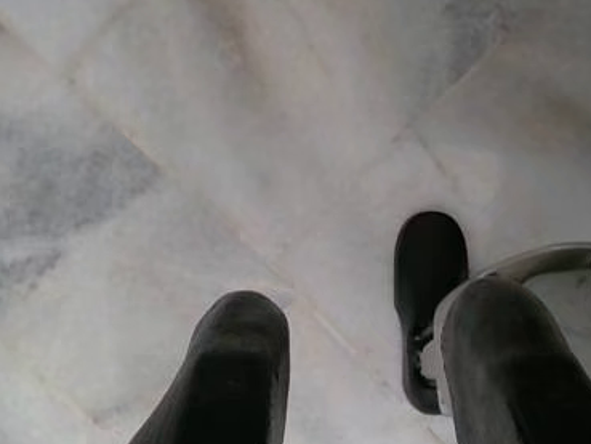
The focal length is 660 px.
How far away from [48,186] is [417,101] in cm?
36.9

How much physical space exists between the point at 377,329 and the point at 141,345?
0.237 m

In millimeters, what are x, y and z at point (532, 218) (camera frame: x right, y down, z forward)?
(223, -3, 608)

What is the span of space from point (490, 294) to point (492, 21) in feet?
1.923

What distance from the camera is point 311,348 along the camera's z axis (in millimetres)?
637

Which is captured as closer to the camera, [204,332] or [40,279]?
[204,332]

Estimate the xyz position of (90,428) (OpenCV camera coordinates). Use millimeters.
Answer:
(-212, 214, 667)

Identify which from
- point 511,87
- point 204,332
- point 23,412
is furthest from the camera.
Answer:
point 23,412

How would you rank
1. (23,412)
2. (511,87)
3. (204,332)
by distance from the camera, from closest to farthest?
(204,332) → (511,87) → (23,412)

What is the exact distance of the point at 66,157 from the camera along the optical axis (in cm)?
65.7

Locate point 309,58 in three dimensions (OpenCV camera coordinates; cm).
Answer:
(1.4, -15.2, 62.6)

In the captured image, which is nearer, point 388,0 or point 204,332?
point 204,332

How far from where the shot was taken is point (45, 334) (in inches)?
26.33

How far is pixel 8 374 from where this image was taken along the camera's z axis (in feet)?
2.215

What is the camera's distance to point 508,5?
24.46 inches

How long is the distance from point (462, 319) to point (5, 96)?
66.1cm

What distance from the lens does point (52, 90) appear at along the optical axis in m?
0.656

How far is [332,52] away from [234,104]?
10.5cm

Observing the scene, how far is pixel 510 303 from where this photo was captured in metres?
0.090

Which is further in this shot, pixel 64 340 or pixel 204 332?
pixel 64 340

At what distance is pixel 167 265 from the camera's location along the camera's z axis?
65.0 centimetres

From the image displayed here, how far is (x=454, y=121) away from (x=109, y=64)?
333 mm

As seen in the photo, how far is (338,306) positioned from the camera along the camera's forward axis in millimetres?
632
